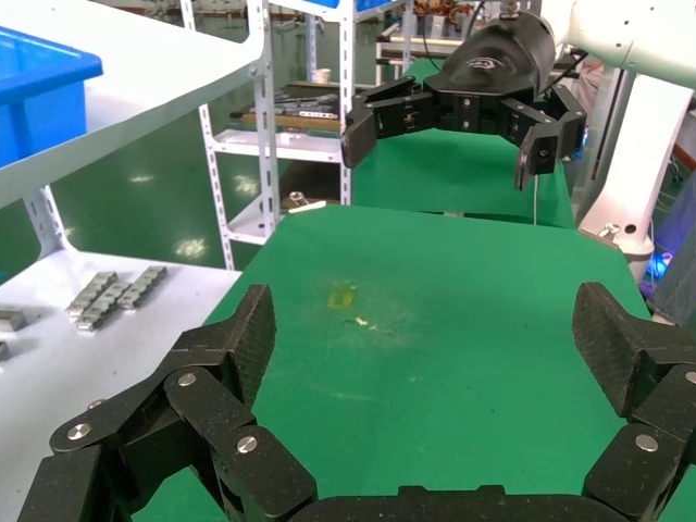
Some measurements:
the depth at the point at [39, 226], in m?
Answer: The point at [39, 226] sits about 0.91 m away.
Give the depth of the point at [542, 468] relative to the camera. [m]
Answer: 0.44 m, roughly.
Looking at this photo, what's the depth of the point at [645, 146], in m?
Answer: Roughly 1.69 m from the viewpoint.
